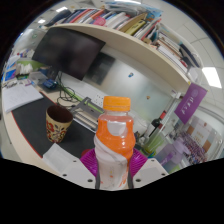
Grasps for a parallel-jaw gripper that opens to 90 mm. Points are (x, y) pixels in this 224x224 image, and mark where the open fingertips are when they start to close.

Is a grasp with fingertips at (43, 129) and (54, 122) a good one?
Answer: Yes

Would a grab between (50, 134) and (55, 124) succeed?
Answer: Yes

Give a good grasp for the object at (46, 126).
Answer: [[42, 118], [66, 133]]

